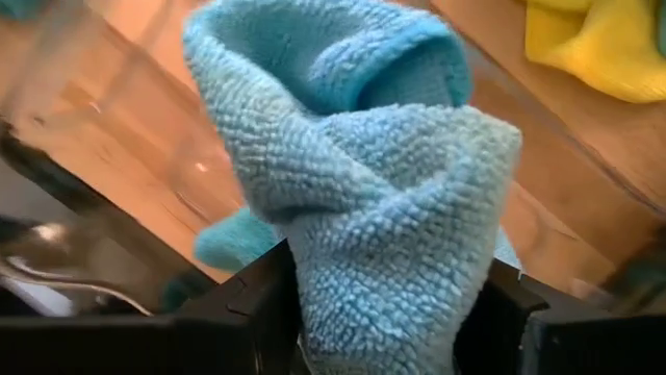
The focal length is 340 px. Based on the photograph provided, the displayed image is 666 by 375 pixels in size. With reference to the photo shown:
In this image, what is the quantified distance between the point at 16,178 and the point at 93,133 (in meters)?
0.065

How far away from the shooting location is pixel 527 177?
0.215 meters

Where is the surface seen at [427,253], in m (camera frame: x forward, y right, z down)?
(0.064, 0.017, 0.013)

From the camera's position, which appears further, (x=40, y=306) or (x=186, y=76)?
(x=40, y=306)

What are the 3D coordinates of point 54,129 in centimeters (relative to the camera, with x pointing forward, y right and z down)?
(22.0, -18.9, -3.8)

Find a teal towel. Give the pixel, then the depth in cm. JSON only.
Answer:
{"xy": [354, 156], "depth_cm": 7.0}

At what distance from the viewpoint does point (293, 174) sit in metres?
0.067

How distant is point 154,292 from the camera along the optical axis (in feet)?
0.775

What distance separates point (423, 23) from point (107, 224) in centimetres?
24.2

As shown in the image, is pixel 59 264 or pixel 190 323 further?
pixel 59 264

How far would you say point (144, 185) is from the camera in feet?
0.735

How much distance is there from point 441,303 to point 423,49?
0.060 metres

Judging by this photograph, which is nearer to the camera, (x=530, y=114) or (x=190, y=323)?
(x=190, y=323)

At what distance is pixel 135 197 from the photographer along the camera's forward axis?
0.740ft

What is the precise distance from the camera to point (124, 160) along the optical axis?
8.73 inches

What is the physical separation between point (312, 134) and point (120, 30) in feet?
0.690

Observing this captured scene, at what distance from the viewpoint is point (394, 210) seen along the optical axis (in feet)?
0.208

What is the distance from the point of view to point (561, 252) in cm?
22.2
